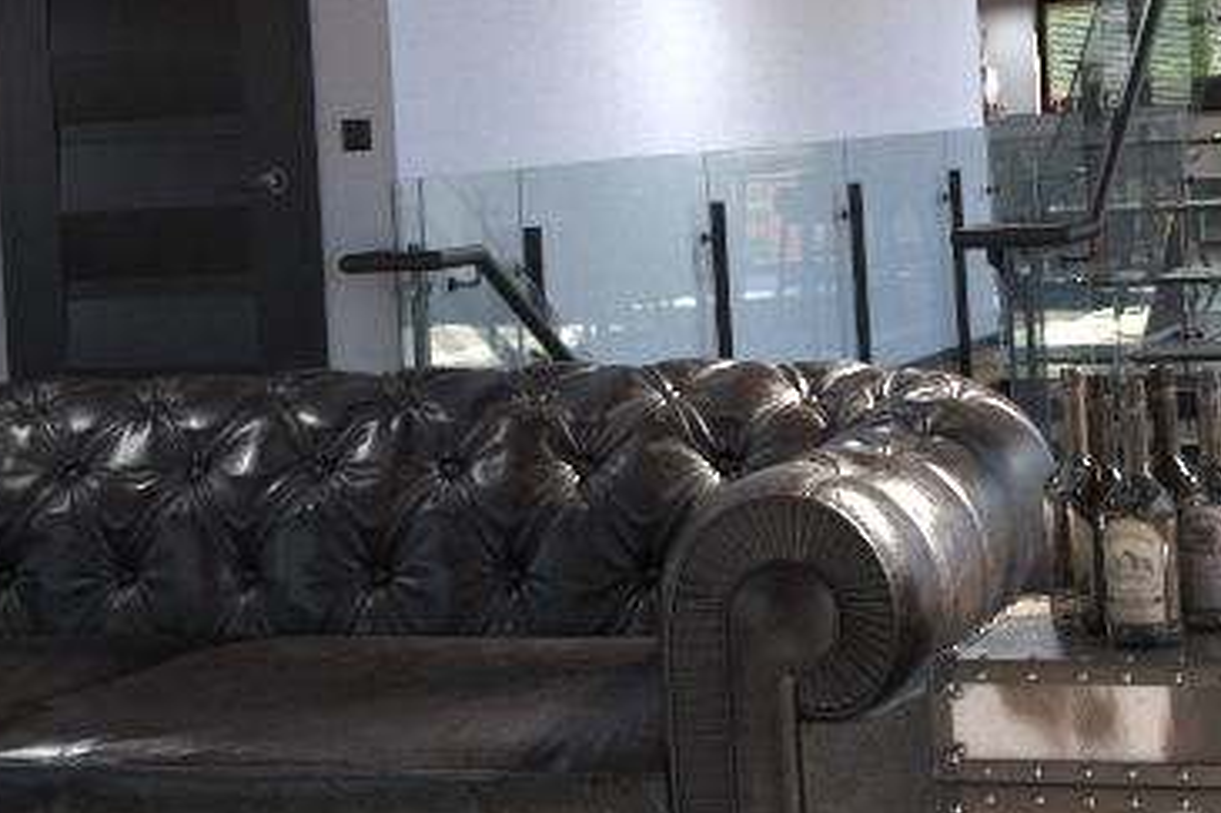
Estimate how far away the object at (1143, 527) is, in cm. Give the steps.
Opposite edges: (1131, 374), (1146, 647)
Physical size: about 29.7 cm
Size in pixels = sqrt((1146 - 1131)^2 + (647 - 374)^2) = 273 px
Focal length: about 2970 px
Depth = focal length * physical size / size in pixels = 2970 * 29.7 / 273 = 323.1 cm
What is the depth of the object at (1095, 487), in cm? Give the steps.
Opposite edges: (1105, 371), (1082, 630)
Physical size: about 29.2 cm
Size in pixels = sqrt((1105 - 1082)^2 + (630 - 371)^2) = 260 px
Depth = focal length * physical size / size in pixels = 2970 * 29.2 / 260 = 333.6 cm
